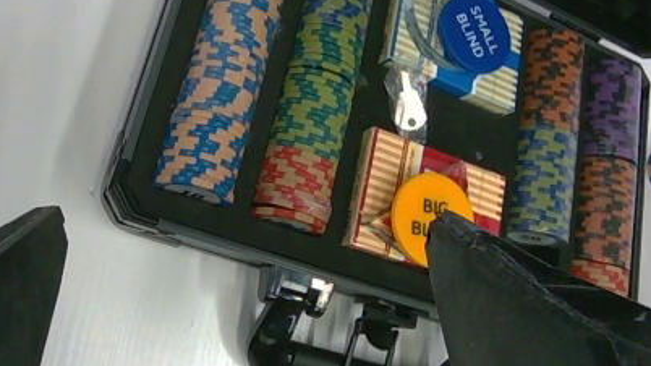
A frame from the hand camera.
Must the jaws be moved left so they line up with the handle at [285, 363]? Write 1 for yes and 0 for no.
0
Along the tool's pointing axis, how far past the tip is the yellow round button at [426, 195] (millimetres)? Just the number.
109
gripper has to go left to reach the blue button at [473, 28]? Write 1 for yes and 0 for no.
0
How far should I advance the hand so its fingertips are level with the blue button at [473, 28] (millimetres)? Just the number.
203
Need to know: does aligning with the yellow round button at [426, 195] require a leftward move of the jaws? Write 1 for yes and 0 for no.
0
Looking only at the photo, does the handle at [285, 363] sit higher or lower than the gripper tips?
lower
